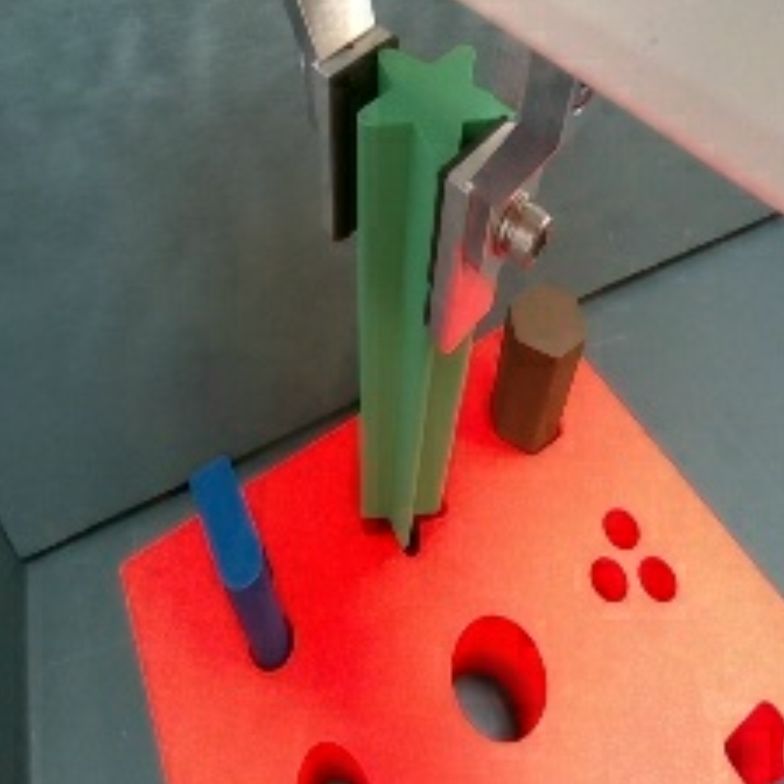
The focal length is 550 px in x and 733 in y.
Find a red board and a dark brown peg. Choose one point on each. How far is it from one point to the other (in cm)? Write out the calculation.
Red board: pixel (628, 635), depth ~ 21.3 cm
Dark brown peg: pixel (544, 337), depth ~ 22.2 cm
Gap in the image plane ~ 9.3 cm
Depth gap = 22.2 - 21.3 = 0.9 cm
Total distance = sqrt(gap in the image plane**2 + depth gap**2) = sqrt(9.3**2 + 0.9**2) = 9.3 cm
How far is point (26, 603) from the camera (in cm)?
27.6
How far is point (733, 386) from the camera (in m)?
0.33
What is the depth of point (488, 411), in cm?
26.7
